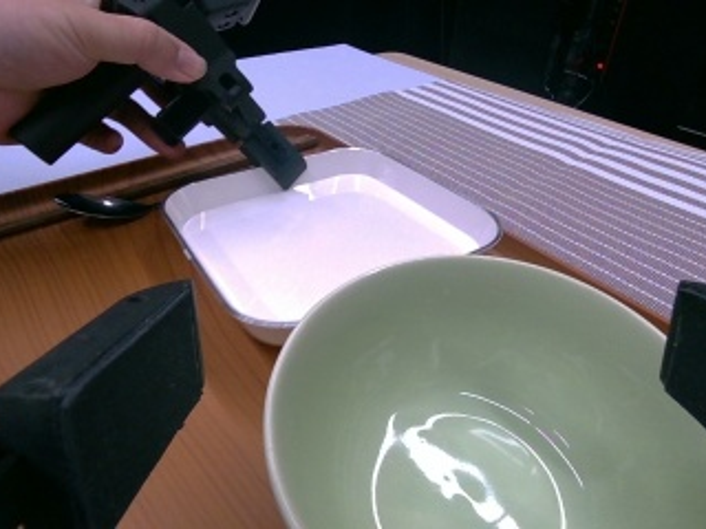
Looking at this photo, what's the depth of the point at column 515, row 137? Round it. 43 cm
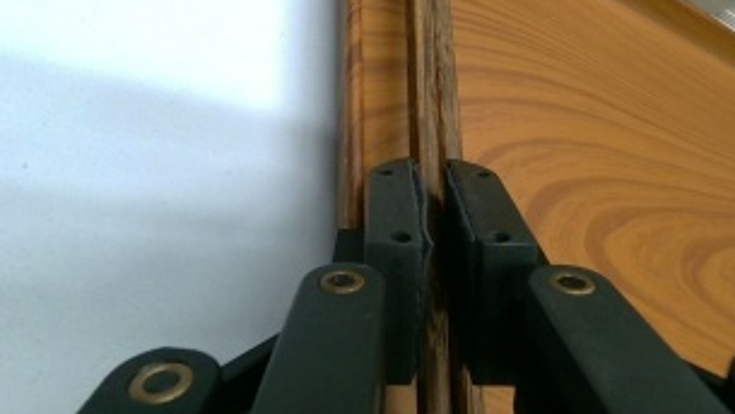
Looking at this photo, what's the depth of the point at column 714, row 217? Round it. 19 cm
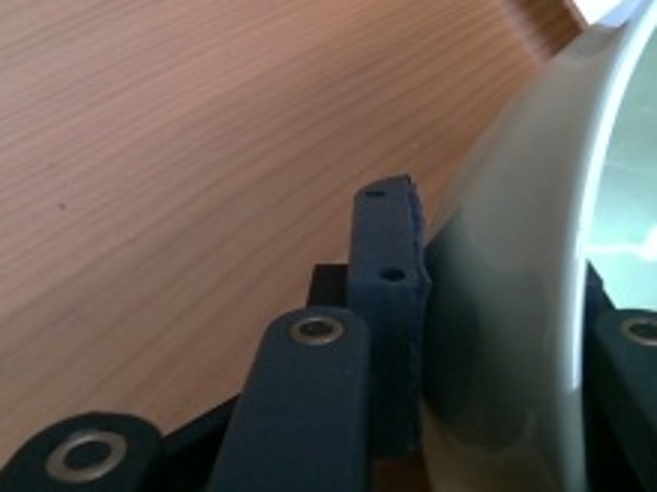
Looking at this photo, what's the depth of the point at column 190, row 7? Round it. 12 cm
